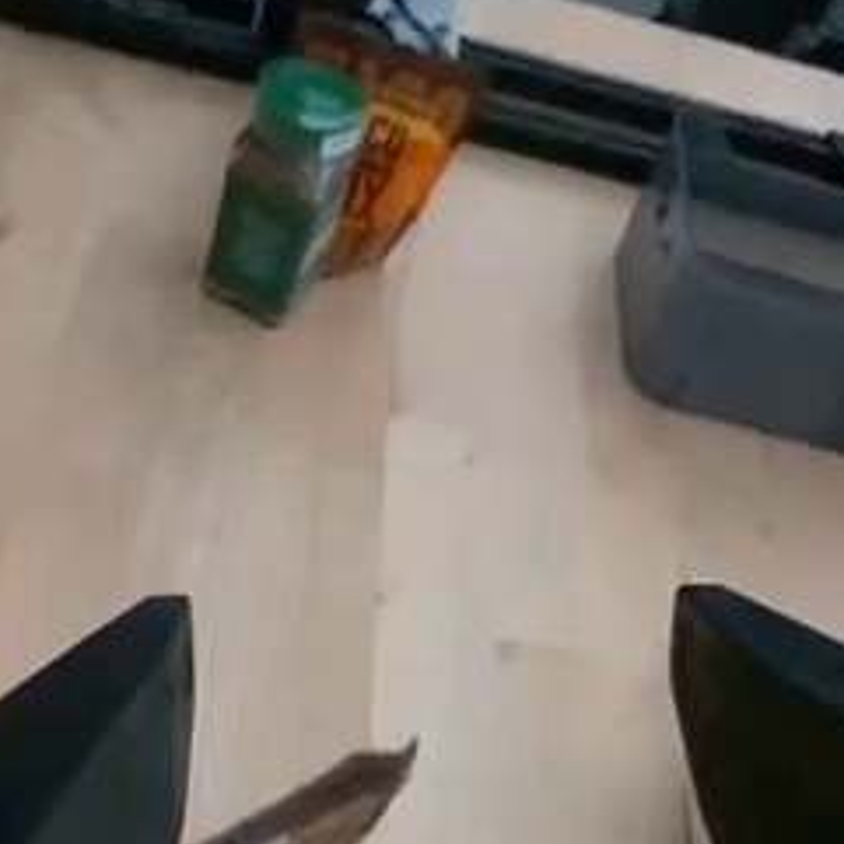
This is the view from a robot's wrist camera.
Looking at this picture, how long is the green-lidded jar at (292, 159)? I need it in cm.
10.9 centimeters

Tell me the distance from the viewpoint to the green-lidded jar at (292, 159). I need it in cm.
43.9 centimeters

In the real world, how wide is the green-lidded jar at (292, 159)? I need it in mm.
48 millimeters

